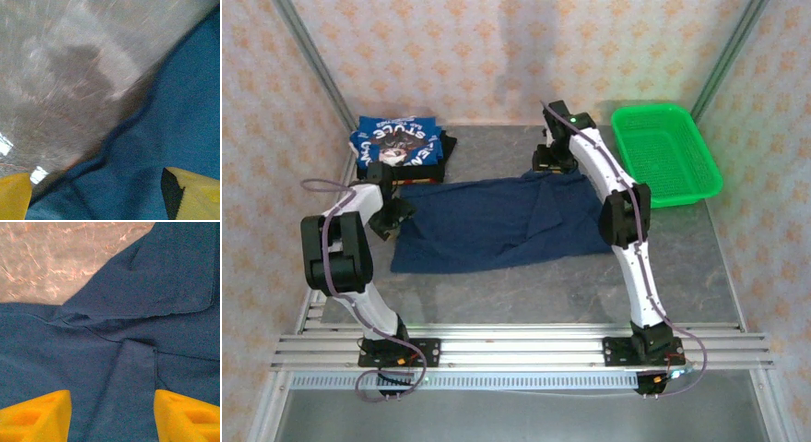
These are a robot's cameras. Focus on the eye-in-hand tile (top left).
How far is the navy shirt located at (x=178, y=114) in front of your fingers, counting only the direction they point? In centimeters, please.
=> 3.2 cm
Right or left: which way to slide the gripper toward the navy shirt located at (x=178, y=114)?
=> right
